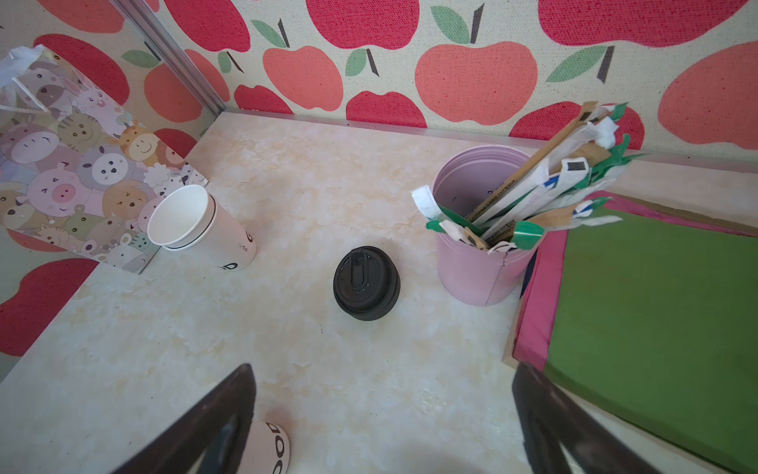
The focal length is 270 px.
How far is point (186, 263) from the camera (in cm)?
47.6
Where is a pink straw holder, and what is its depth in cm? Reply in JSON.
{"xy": [471, 271], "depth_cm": 25.5}
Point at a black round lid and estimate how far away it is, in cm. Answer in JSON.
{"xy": [366, 284], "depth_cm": 34.5}
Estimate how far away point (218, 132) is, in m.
0.64
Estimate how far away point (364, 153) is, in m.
0.51
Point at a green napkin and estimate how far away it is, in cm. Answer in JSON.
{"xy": [655, 308], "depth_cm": 26.4}
